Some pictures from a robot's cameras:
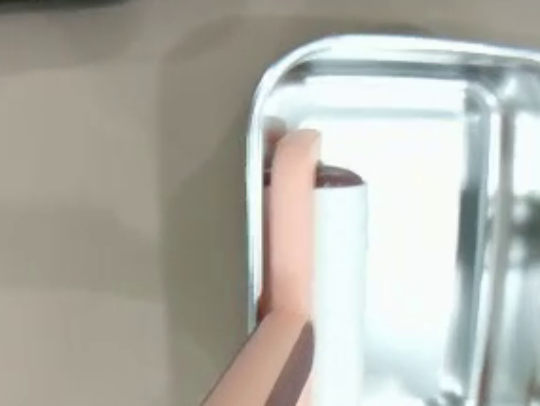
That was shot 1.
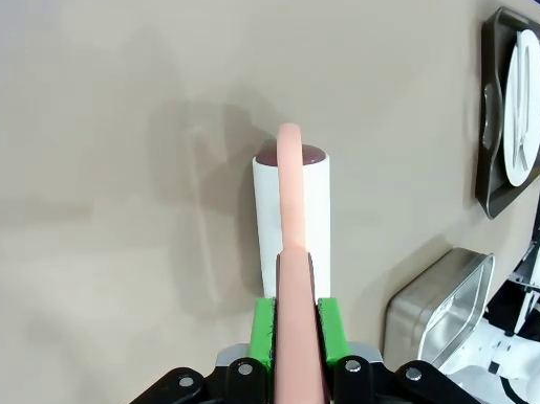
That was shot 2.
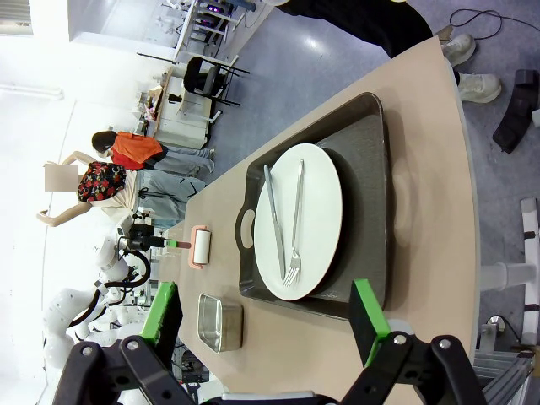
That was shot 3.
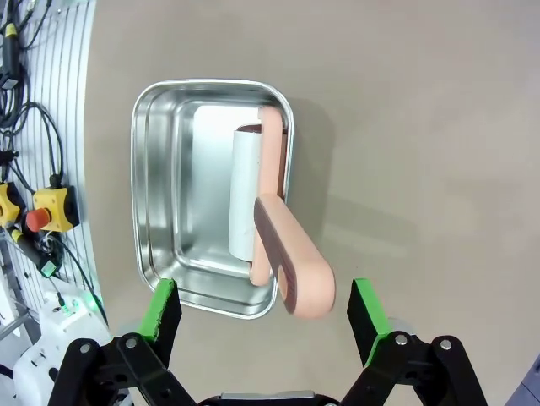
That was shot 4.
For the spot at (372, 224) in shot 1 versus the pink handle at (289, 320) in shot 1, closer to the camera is the pink handle at (289, 320) in shot 1.
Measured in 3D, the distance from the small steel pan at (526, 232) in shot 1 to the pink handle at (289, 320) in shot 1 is 123mm.
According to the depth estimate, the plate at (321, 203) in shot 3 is 454mm from the camera.
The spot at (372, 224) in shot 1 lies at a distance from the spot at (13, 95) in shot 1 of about 155mm.
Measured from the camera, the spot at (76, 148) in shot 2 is 163mm away.
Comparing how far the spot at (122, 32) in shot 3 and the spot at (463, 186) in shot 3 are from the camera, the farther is the spot at (122, 32) in shot 3.
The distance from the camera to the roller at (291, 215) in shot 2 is 175mm.
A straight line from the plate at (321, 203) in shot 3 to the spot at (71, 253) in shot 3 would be 4179mm long.
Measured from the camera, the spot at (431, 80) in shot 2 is 328mm away.
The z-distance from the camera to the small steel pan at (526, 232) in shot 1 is 278mm.
